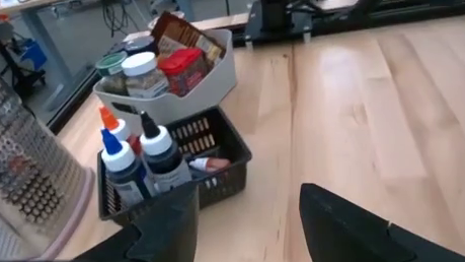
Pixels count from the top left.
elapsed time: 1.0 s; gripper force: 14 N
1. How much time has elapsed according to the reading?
1.0 s
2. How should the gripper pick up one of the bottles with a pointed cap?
Grip its body gently and lift straight up.
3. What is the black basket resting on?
The black basket is on the wooden table.
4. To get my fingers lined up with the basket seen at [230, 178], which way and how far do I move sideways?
0.2 cm left
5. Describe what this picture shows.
A gripper reaches over a light wooden table holding a black basket of bottles, a light grey bin of jars and other containers, and a mesh container at the left edge.
